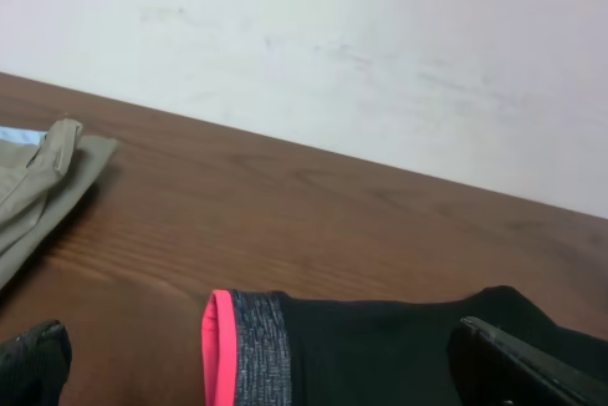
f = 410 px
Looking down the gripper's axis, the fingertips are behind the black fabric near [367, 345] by 15.8 cm.
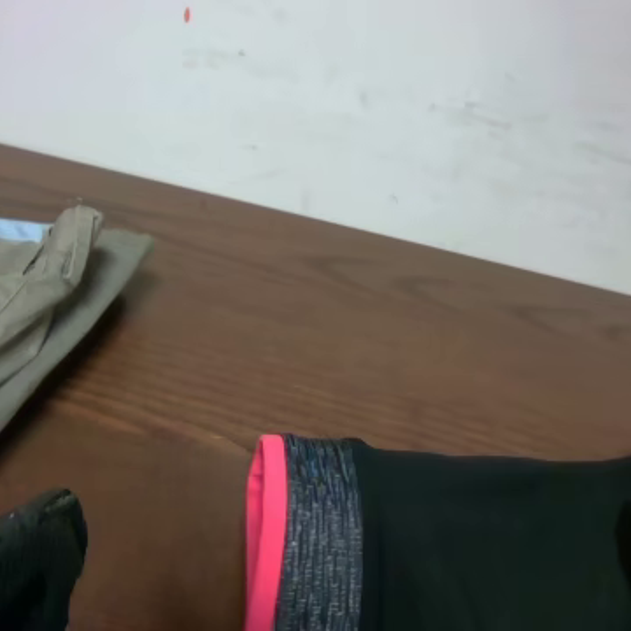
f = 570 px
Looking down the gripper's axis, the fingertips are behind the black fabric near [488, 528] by 15.5 cm.
